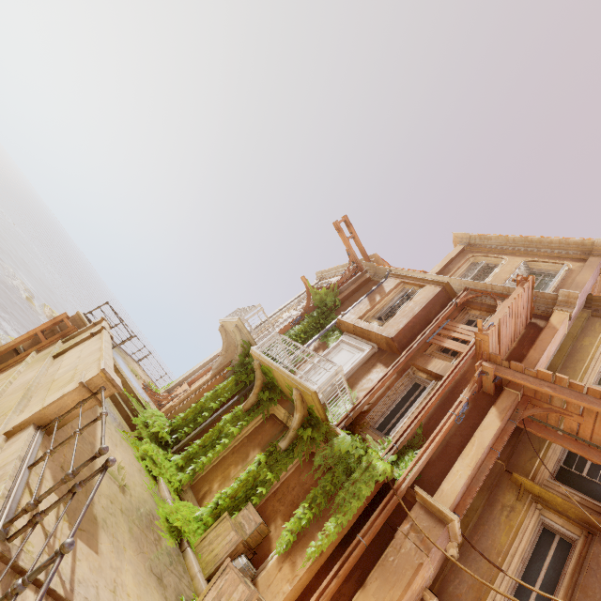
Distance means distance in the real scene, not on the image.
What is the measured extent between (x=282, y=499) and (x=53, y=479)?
564cm

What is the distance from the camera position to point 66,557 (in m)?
3.44

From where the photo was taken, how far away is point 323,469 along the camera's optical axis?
7.89m

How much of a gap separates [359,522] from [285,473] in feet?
7.78

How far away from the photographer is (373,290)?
14844mm

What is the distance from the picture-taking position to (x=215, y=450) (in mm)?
9703

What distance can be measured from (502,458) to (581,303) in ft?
21.9

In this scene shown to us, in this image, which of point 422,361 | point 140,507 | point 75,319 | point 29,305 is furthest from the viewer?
point 29,305

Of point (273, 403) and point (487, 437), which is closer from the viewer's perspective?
point (487, 437)

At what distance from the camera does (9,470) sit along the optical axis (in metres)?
3.58

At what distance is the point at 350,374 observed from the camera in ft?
35.9

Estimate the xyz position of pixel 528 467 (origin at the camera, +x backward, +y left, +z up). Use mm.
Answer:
(-8336, -6317, -4624)

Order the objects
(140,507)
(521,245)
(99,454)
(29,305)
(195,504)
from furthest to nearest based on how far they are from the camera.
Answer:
(29,305) → (521,245) → (195,504) → (140,507) → (99,454)

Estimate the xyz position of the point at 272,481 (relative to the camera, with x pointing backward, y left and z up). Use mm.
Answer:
(-8336, 768, -5015)

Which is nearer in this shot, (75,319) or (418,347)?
(418,347)

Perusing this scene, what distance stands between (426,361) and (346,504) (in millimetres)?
5515

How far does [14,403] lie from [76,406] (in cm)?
220

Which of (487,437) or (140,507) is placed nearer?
(140,507)

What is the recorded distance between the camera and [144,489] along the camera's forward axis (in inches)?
282

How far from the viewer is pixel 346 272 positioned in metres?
15.9

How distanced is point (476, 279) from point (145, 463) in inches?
577

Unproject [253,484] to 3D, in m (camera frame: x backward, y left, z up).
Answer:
(-8.29, 1.31, -5.06)

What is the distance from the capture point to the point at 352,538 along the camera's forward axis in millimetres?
6844
